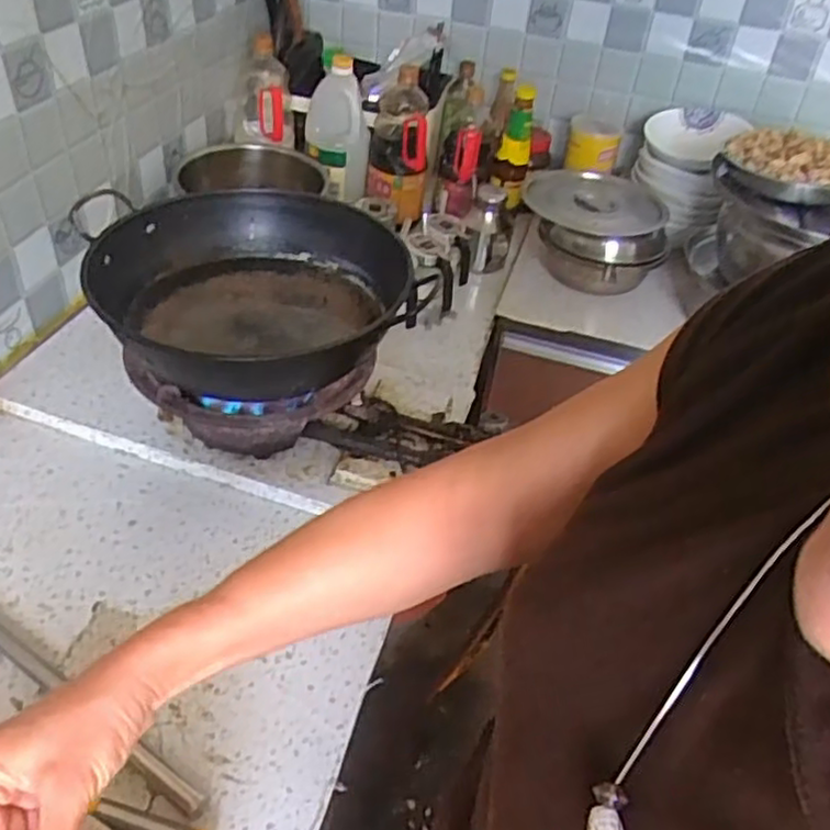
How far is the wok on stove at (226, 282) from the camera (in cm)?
88.8
